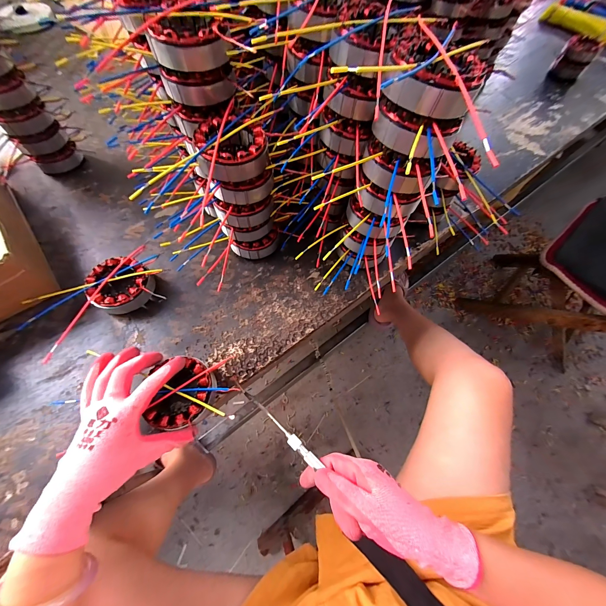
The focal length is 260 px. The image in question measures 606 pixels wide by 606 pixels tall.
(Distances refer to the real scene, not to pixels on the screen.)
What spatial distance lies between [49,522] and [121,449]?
2.54 inches

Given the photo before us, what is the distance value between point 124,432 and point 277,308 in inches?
9.49

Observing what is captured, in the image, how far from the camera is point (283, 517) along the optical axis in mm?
713

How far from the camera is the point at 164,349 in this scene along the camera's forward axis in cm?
37.5

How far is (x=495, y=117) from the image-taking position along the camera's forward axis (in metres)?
0.680

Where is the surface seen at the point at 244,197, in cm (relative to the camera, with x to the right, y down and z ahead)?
(-7.8, -13.9, 34.0)

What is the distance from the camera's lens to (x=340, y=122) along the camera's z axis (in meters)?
0.318

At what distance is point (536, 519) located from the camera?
75.6 cm

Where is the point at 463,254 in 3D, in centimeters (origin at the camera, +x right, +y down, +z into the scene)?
(70.0, -21.0, 112.1)

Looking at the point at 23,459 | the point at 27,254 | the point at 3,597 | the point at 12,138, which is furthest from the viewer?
the point at 12,138

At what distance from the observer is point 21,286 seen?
361 mm

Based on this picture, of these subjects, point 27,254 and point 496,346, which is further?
point 496,346

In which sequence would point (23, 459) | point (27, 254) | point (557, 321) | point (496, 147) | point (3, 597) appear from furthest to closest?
point (557, 321) → point (496, 147) → point (27, 254) → point (23, 459) → point (3, 597)

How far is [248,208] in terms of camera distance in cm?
35.8

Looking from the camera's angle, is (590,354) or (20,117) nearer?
(20,117)

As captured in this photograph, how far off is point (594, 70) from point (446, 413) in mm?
1187

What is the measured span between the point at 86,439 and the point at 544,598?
435 millimetres

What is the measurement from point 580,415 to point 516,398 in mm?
189

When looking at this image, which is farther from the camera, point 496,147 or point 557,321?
point 557,321

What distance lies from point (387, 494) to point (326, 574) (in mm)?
221

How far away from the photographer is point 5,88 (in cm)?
39.7

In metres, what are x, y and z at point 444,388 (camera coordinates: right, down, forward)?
(0.249, 0.150, 0.451)

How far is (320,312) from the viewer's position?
1.351 ft
